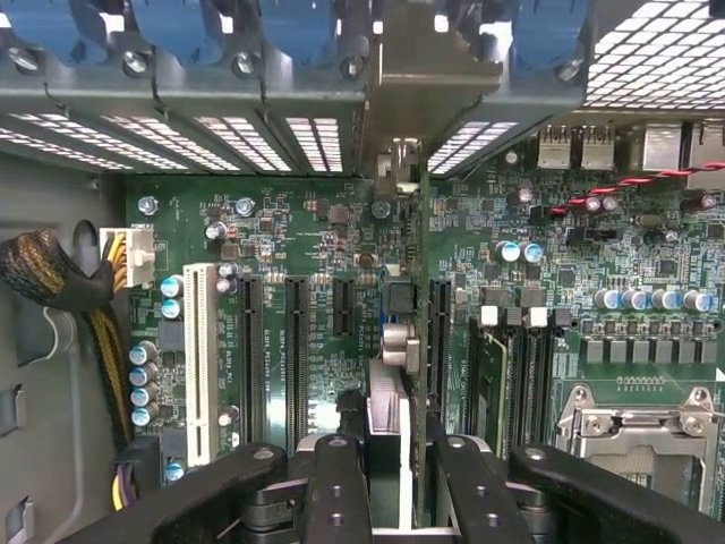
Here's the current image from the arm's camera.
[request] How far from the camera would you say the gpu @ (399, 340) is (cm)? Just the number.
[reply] 12.9
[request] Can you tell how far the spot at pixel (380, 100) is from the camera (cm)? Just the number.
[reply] 8.8
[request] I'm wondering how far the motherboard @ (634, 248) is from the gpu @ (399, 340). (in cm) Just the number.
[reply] 13.4
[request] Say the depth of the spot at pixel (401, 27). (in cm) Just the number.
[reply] 7.8
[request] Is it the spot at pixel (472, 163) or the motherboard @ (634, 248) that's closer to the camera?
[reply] spot at pixel (472, 163)
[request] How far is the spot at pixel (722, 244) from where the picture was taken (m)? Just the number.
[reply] 0.198
